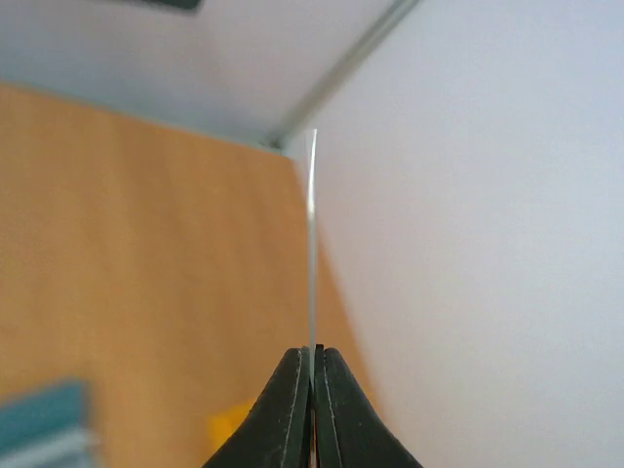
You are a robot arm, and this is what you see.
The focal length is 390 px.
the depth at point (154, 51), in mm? 662 mm.
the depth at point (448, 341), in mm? 627 mm.
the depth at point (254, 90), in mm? 814 mm.
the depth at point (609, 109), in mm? 494 mm.
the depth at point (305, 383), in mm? 75 mm.
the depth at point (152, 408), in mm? 453 mm.
